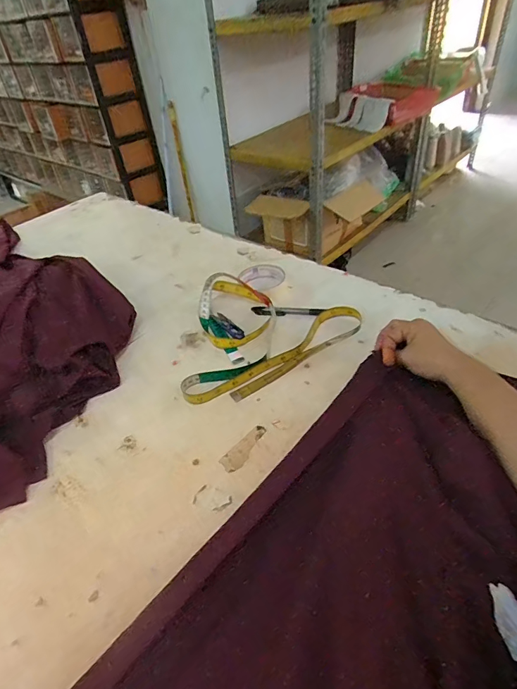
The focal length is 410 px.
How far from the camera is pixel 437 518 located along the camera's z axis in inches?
14.05

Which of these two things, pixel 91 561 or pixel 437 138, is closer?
pixel 91 561

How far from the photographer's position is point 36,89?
6.915ft

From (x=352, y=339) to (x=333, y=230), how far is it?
1289 mm

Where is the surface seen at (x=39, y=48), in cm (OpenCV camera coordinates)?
(-102.4, -138.6, 190.3)

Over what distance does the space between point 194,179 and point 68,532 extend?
195.2 centimetres

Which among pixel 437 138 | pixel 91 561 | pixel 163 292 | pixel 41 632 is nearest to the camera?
pixel 41 632

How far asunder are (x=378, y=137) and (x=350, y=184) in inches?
9.31

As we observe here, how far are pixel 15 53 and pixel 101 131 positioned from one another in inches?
24.84

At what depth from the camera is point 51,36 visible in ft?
5.882

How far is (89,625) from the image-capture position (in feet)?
1.143

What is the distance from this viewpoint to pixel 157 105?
192.3 cm

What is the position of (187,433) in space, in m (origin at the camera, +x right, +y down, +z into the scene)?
(-0.086, 0.107, 0.489)

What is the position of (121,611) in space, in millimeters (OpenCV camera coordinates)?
(-119, 231, 352)

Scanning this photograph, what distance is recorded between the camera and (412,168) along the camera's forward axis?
232.0cm

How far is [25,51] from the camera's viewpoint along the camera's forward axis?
78.58 inches

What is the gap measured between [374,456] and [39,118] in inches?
103.40

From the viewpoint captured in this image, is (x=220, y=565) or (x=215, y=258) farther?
(x=215, y=258)

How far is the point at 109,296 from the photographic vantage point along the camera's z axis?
65.6cm

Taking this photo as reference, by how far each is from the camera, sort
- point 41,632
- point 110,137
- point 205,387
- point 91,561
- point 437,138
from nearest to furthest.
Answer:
point 41,632
point 91,561
point 205,387
point 110,137
point 437,138

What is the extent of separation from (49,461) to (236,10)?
198.8 centimetres

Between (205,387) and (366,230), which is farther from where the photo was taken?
(366,230)

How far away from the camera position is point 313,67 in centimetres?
135.8
